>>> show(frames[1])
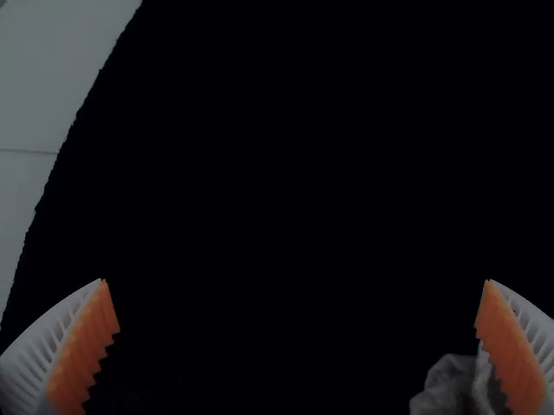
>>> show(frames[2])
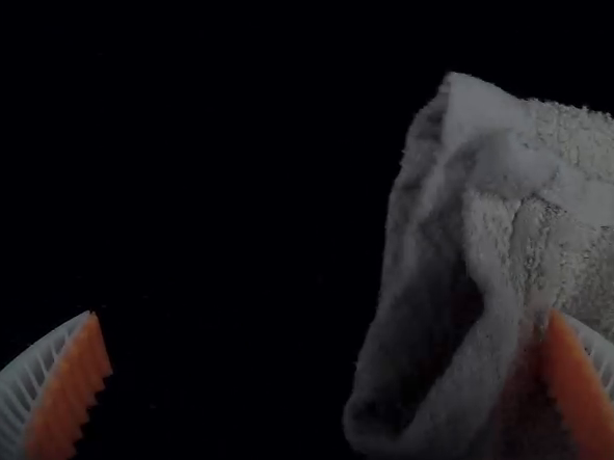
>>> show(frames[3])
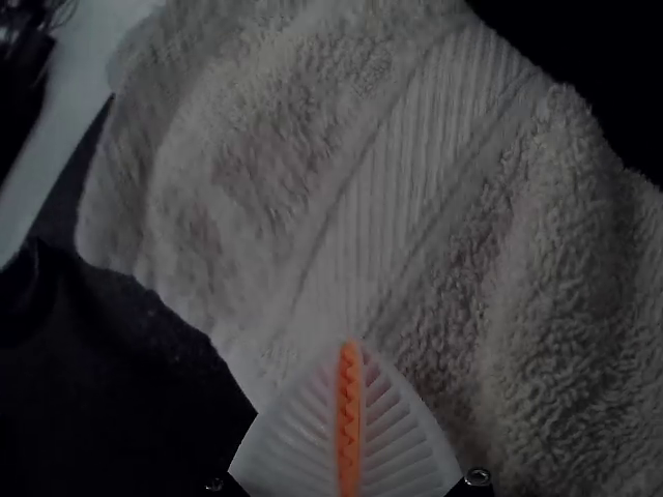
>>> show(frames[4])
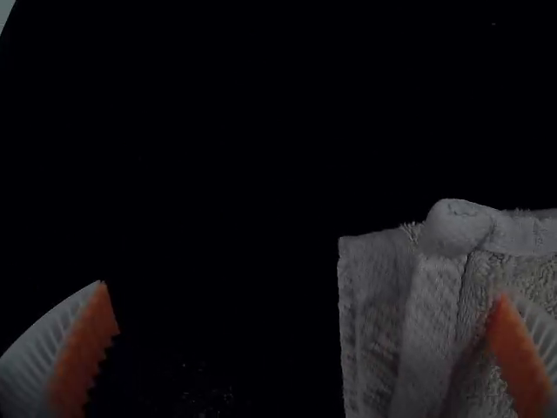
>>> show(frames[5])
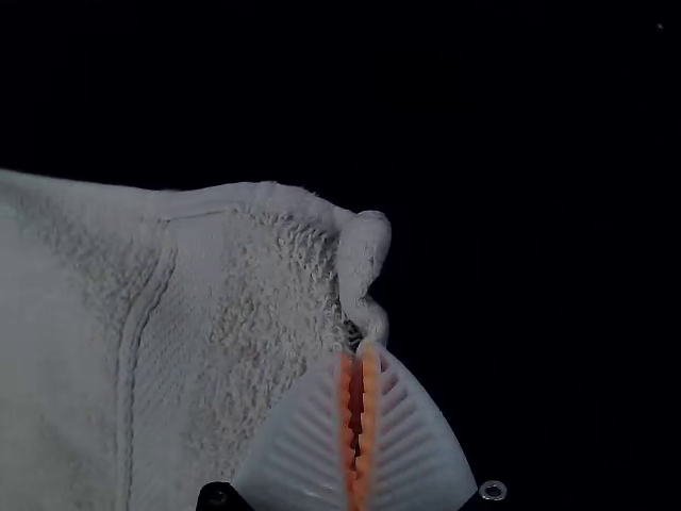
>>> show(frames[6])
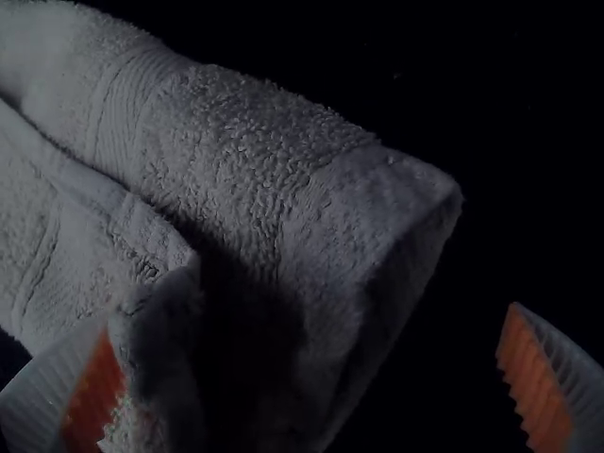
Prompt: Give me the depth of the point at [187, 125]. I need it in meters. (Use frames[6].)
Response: 0.12 m

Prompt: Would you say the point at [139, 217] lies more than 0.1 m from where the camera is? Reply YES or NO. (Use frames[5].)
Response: YES

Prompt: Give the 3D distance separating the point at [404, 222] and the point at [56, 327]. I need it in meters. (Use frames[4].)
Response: 0.12 m

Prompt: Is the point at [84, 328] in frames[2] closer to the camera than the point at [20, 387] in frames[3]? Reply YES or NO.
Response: YES

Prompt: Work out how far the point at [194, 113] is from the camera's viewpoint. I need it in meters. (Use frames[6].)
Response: 0.12 m

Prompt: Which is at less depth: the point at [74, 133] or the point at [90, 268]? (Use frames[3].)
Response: The point at [90, 268]

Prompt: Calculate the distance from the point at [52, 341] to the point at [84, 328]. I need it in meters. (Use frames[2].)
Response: 0.01 m

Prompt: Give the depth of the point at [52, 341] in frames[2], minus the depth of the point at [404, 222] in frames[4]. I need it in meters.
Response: -0.05 m

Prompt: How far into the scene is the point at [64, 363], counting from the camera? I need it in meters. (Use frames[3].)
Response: 0.27 m

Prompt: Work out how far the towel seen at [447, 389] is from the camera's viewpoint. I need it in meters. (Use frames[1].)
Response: 0.20 m

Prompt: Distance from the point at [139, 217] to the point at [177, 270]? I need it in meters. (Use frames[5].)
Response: 0.02 m

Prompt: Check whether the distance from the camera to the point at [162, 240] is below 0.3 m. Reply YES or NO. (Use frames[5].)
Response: YES

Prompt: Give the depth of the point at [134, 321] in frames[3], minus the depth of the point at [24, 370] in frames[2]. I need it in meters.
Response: 0.13 m

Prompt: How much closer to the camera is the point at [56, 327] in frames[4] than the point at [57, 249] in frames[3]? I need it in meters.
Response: 0.23 m

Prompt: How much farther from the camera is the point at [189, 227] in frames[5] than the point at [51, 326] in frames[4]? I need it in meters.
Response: 0.07 m

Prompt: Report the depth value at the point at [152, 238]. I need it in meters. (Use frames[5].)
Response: 0.17 m

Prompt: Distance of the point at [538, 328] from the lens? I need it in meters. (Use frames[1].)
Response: 0.09 m

